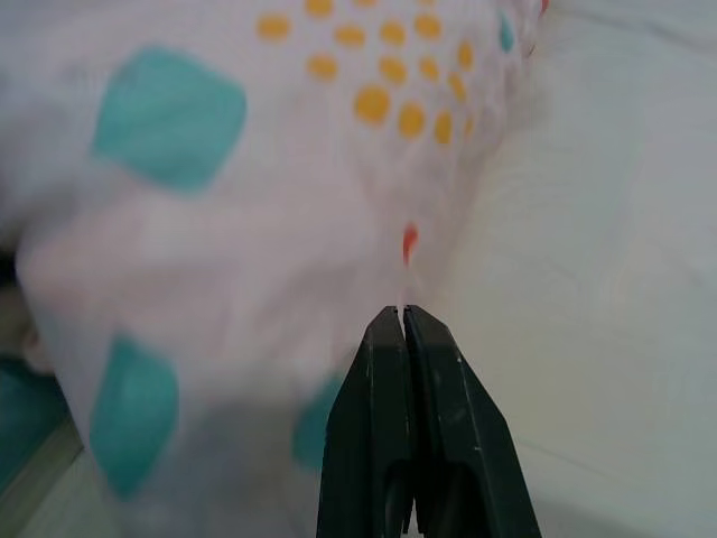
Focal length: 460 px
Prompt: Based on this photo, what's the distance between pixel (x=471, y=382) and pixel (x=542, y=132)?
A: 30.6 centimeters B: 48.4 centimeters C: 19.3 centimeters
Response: A

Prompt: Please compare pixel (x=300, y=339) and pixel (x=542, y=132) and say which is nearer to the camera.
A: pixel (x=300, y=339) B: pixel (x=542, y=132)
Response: A

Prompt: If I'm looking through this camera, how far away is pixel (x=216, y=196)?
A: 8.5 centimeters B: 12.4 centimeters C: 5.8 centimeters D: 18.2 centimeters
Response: B

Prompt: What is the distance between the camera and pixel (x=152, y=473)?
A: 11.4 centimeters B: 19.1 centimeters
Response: A

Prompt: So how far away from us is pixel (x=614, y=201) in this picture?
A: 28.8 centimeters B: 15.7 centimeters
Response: A

